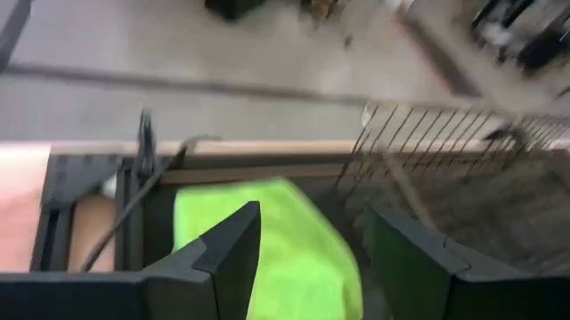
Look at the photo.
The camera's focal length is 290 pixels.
Can you tell how far the spot at pixel [160, 177] is from the camera? A rough figure will do.
About 0.3 m.
Check the photo: how much farther is the spot at pixel [137, 44] than the spot at pixel [139, 138]? A rough figure will do.
Around 1.4 m, I think.
Next: depth of the spot at pixel [338, 111] minus depth of the spot at pixel [132, 61]. A rough figure will do.
Something like 0.4 m.
What distance separates the spot at pixel [28, 115] from the camera? A rough figure will do.
1.2 m, roughly.
distance from camera to the spot at pixel [520, 108]? A rough figure will do.
About 3.0 m.
